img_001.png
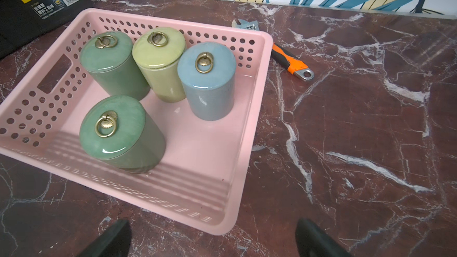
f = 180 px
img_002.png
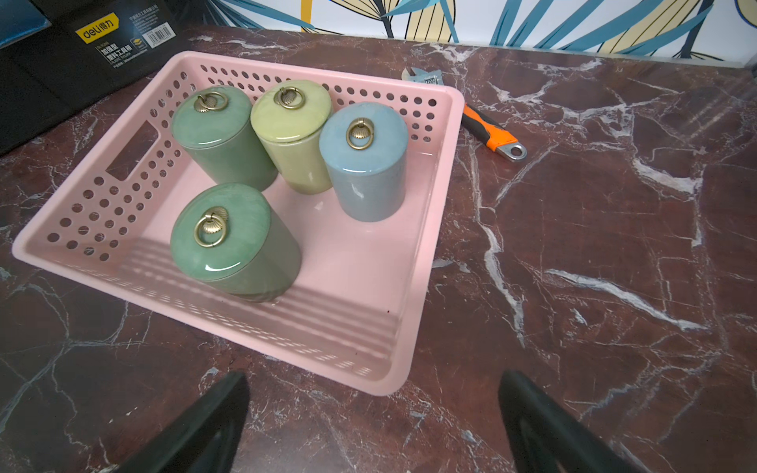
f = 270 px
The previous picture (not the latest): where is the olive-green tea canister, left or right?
left

